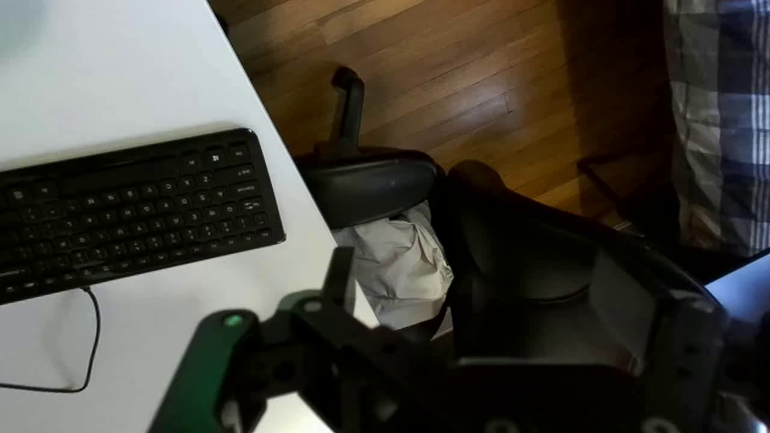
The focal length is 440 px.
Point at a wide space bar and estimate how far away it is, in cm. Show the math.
Position in the image: (121, 176)
Opposite edges: (60, 188), (176, 165)
Size in pixels = sqrt((176 - 60)**2 + (188 - 165)**2) = 118 px
True size ~ 11.2 cm
Distance from the camera = focal length * true size / size in pixels = 440 * 11.2 / 118 = 41.8 cm
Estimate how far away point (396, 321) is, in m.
0.93
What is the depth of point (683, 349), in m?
0.09
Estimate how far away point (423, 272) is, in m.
0.81
